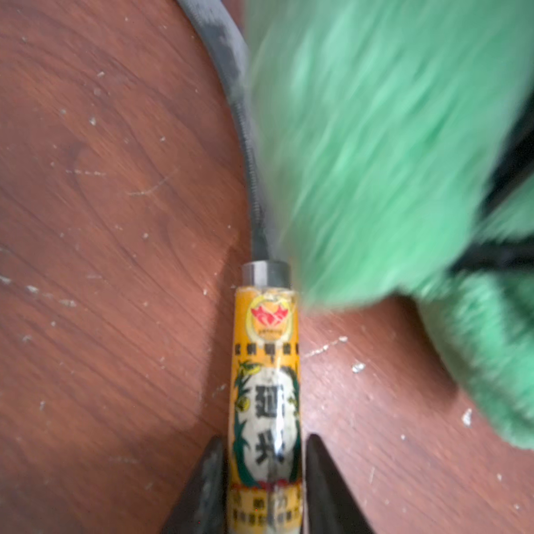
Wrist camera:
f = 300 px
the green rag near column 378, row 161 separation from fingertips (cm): 8.3
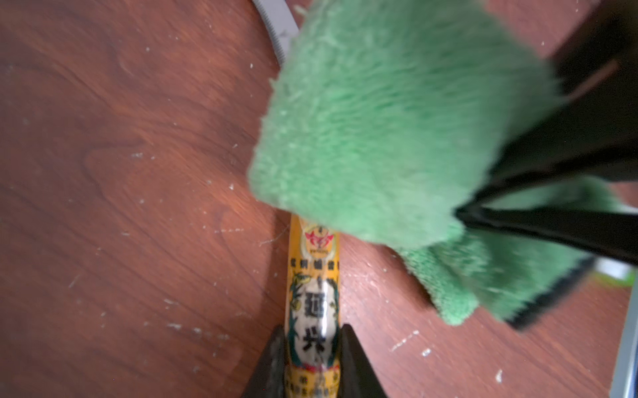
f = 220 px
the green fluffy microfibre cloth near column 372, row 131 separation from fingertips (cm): 7.9
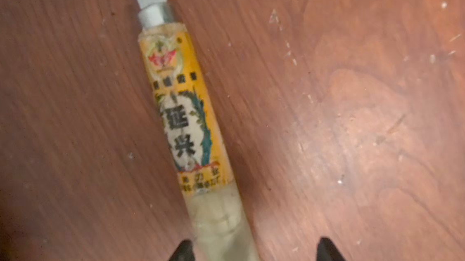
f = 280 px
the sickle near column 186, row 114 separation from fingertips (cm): 5.3
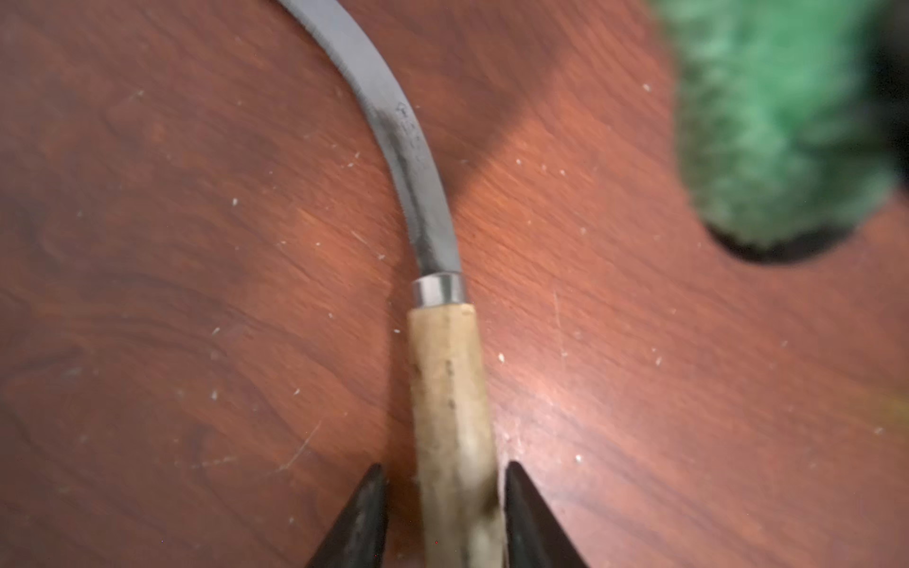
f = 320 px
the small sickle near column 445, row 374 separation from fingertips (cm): 3.1
